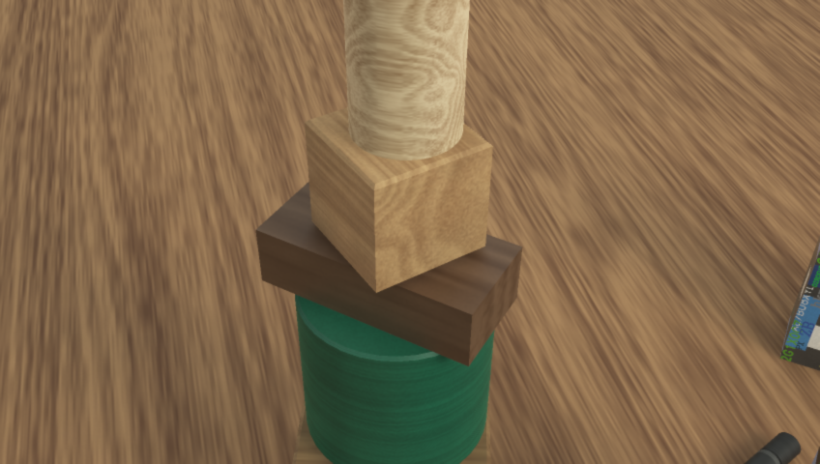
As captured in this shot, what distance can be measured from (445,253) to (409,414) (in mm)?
49

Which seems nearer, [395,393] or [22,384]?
[395,393]

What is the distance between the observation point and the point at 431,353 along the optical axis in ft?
0.809

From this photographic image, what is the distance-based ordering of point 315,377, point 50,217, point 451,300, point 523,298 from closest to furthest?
point 451,300
point 315,377
point 523,298
point 50,217

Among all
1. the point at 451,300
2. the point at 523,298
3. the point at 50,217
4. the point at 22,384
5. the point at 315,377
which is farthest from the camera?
the point at 50,217

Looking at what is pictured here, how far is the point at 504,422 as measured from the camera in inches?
14.74

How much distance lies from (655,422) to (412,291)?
17.9 cm

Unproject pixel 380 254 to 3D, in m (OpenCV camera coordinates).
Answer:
(-0.007, 0.005, 0.228)

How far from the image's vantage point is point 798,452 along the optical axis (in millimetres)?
357

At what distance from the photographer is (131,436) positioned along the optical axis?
0.368m

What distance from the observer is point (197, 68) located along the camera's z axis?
0.589 metres

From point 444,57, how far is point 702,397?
9.24 inches

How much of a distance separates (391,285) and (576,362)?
0.184 metres

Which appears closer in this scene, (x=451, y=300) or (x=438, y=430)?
(x=451, y=300)

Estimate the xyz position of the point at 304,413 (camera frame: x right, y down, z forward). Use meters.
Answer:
(-0.034, 0.058, 0.300)

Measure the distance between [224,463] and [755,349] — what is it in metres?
0.228

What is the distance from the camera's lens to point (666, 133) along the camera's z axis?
1.757ft

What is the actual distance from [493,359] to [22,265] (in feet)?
0.742

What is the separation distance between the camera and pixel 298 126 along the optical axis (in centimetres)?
53.9

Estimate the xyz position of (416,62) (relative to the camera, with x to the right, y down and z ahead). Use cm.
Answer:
(0.1, -3.7, 20.6)

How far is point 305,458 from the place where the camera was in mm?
287

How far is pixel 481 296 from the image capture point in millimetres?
236
